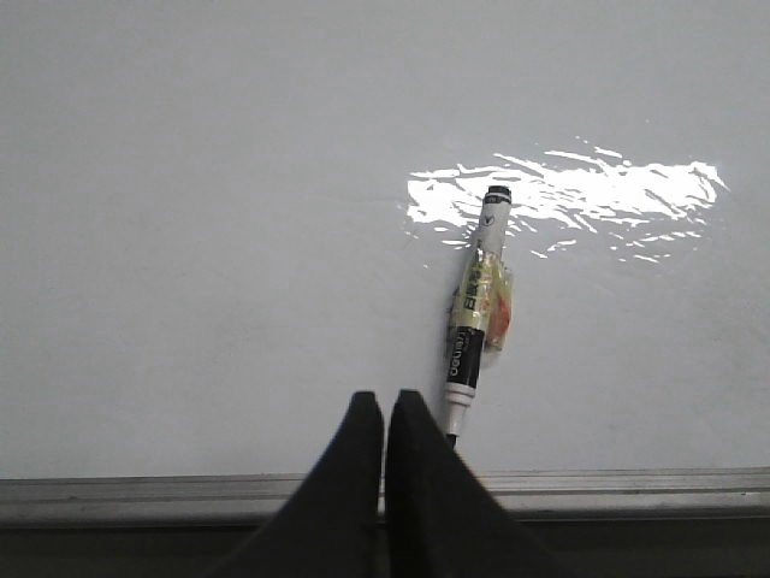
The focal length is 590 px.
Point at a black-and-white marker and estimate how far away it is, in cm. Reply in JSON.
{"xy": [478, 307], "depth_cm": 29.1}
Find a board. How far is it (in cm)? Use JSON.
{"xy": [179, 193], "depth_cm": 33.8}
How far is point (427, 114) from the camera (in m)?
0.363
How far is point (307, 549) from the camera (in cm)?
6.5
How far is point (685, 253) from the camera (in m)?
0.332
